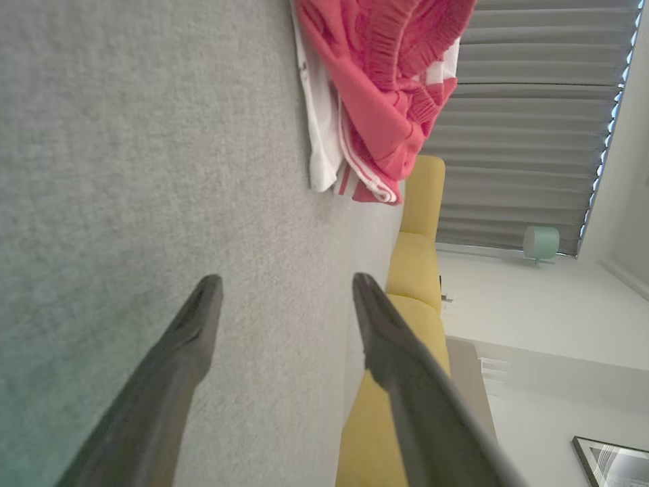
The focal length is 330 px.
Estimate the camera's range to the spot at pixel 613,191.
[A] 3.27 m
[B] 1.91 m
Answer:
[A]
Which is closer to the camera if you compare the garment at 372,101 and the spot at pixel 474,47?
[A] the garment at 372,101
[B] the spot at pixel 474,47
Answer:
[A]
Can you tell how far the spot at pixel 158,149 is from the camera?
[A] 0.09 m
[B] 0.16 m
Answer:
[A]
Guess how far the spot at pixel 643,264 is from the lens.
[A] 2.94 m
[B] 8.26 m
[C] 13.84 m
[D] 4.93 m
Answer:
[A]
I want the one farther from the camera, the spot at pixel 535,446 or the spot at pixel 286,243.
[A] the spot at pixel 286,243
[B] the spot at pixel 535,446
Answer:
[B]
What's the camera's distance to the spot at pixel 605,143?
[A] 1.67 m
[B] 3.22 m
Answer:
[B]
